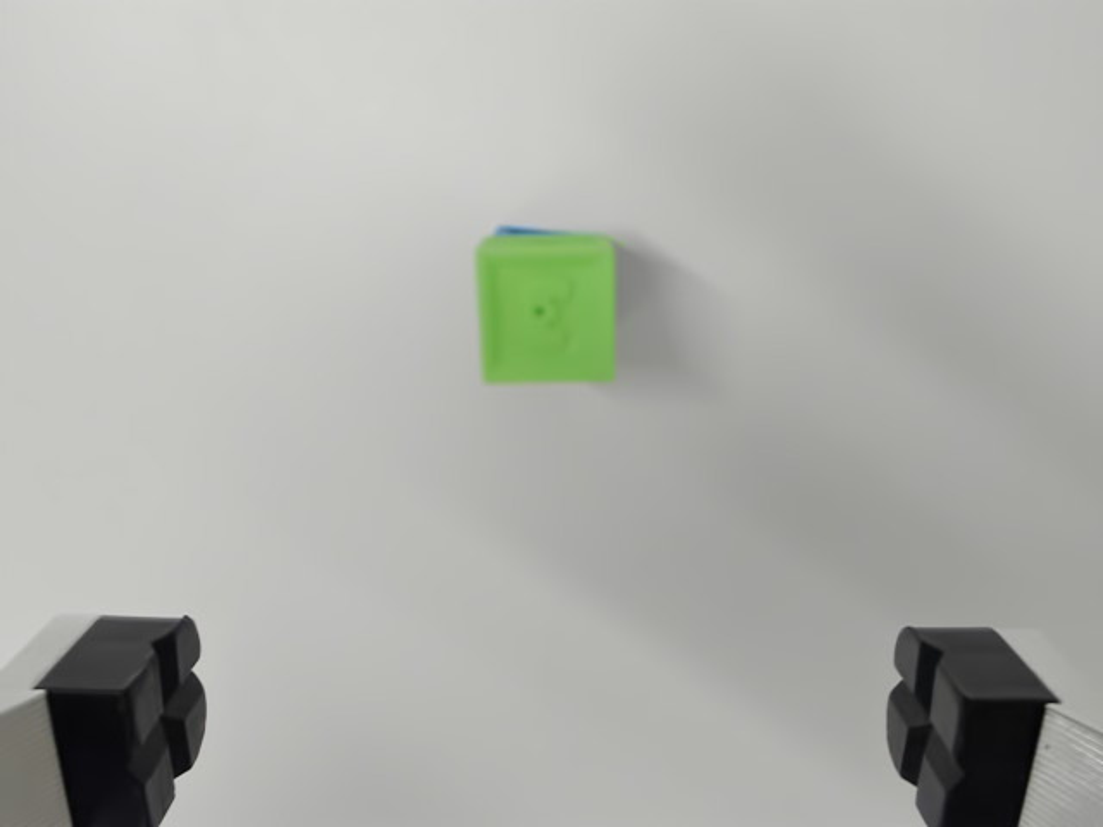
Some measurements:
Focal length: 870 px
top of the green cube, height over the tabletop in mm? Measured up from the tabletop, the highest point of the green cube is at 103 millimetres.
